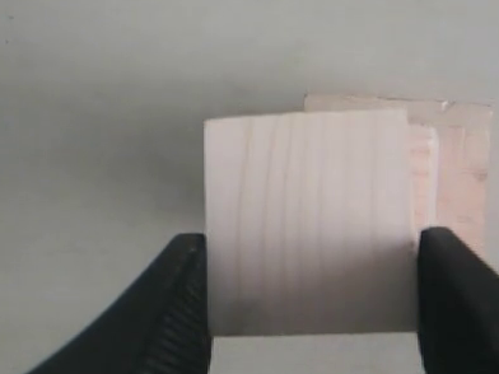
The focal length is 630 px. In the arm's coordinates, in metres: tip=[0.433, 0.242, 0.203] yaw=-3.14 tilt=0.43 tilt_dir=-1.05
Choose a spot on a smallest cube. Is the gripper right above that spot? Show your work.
Smallest cube: at (304, 192)
Spot straight below the gripper: (310, 279)
Gap right in the image ≈ 0.000 m
Gap up in the image ≈ 0.017 m
Image right, in the arm's axes = (cos(yaw), sin(yaw)) = (cos(-3.14), sin(-3.14)) = (-1.000, -0.002)
Image up, in the arm's axes = (-sin(yaw), cos(yaw)) = (0.002, -1.000)
Move = gap right · image right + gap up · image up = 0.000 · (-1.000, -0.002) + 0.017 · (0.002, -1.000) = (0.000, -0.017) m
Target = tip + move = (0.433, 0.242) + (0.000, -0.017) = (0.433, 0.225) m
Distance to move = √(0.000² + (-0.017)²) = 0.017 m
Lined up (within 0.02 m)? 0.017 < 0.02, so yes
